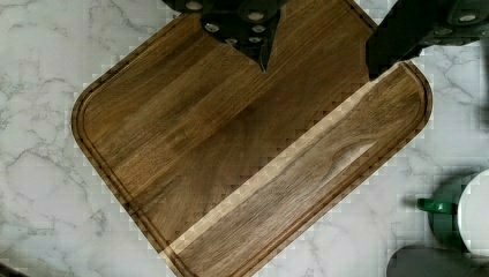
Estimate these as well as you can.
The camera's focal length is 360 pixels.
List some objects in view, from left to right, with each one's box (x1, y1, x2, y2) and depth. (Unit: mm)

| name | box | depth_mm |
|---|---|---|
| wooden cutting board | [73, 0, 431, 277] | 442 |
| green mug | [416, 171, 489, 256] | 390 |

